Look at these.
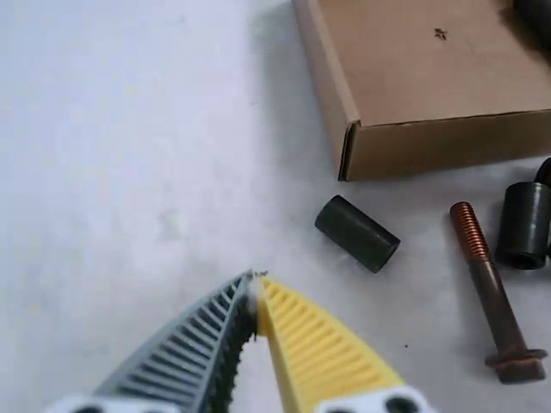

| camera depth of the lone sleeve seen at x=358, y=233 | 6.8 inches |
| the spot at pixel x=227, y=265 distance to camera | 7.4 inches |
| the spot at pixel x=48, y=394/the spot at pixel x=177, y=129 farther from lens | the spot at pixel x=177, y=129 |
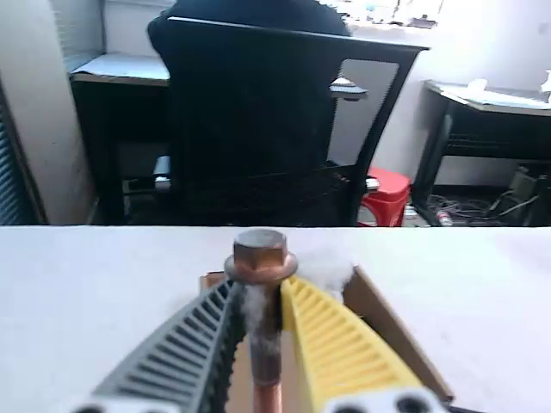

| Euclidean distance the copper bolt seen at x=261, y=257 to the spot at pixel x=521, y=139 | 88.0 inches |
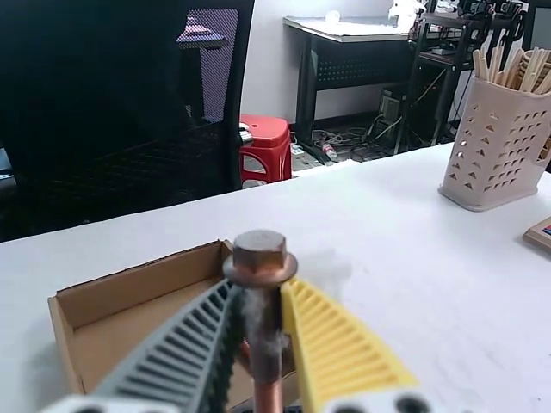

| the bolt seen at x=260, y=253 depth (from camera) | 4.3 inches |
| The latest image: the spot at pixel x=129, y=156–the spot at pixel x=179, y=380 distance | 29.6 inches |
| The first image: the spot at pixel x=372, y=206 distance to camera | 7.6 inches |
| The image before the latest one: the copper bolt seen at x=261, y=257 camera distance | 4.3 inches |
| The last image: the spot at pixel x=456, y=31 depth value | 69.8 inches |
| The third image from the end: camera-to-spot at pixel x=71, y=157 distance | 9.0 inches |
